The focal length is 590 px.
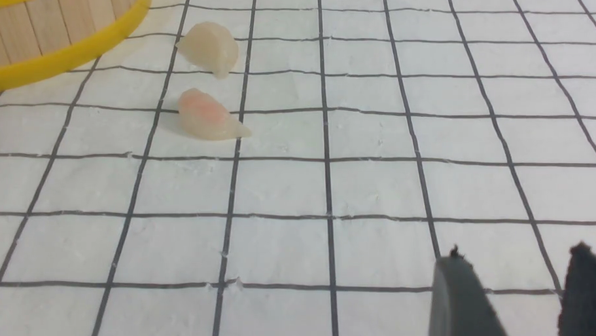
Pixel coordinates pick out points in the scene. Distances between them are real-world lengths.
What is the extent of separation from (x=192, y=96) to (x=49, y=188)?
8.7 cm

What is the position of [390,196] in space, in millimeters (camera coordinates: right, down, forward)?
(45, 14, 291)

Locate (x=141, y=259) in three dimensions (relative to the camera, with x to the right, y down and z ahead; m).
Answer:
(-0.069, 0.040, 0.262)

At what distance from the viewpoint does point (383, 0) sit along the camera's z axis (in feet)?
1.42

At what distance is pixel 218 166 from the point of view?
0.30 m

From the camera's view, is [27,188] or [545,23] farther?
[545,23]

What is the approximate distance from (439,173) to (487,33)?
14.6 centimetres

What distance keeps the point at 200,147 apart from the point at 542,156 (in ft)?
0.59

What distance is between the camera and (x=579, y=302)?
0.10 meters

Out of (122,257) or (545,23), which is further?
(545,23)

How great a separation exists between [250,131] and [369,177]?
0.07 m

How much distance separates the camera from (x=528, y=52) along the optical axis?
385mm

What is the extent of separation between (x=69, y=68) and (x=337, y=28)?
176 mm

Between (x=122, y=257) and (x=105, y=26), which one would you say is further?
(x=105, y=26)

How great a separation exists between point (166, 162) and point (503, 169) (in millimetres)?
173

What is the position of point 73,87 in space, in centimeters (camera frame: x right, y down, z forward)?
(-13.4, -4.8, 35.1)

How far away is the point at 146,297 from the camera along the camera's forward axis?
248mm

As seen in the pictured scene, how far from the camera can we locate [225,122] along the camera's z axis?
12.35 inches

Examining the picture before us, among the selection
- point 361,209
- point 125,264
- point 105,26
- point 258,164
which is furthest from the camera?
point 105,26

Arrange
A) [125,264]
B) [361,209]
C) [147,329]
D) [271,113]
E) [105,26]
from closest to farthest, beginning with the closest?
[147,329] < [125,264] < [361,209] < [271,113] < [105,26]

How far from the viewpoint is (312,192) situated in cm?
29.2

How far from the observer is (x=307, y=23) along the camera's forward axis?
409 millimetres

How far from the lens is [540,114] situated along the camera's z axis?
1.111 feet
